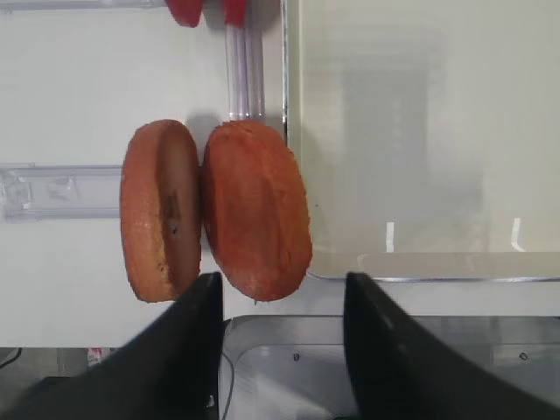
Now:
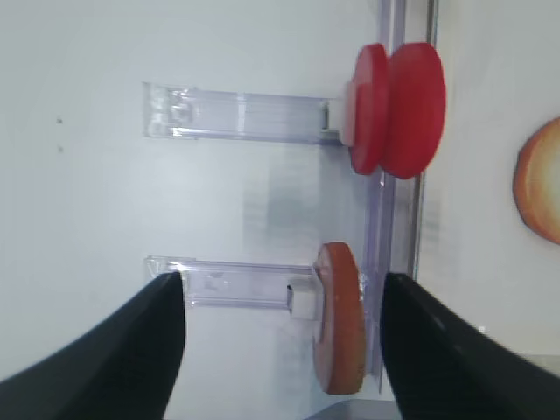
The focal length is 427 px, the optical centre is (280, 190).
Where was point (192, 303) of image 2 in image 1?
[39, 215]
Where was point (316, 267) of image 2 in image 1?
hidden
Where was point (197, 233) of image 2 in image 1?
[30, 132]
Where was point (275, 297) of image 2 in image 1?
hidden
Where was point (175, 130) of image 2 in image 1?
out of view
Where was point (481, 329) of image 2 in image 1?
[386, 228]
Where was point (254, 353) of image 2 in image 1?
[120, 269]
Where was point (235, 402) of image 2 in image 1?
[107, 324]
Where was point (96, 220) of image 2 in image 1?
out of view
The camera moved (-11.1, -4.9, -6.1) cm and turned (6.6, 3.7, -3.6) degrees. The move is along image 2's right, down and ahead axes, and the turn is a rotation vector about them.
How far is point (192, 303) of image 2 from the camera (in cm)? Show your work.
Same point in image 1: (39, 215)
Lens distortion: small
With the camera's turn undone = (39, 215) rotated by (-6.6, -3.7, 3.6) degrees = (-5, 250)
Parallax in x = -5 − 192 = -197 px
Pixels from centre = -5 − 280 = -285 px
Depth = (focal length × move right − pixels from centre × move ahead) ÷ parallax = (427 × (-11.1) − (-285) × (-6.1)) ÷ (-197) = (-4739.7 − 1738.5) ÷ (-197) = -6478.2 ÷ (-197) = 32.9 cm
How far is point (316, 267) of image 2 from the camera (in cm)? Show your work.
Same point in image 1: hidden, so can't triangulate
Depth ≈ 31.3 cm
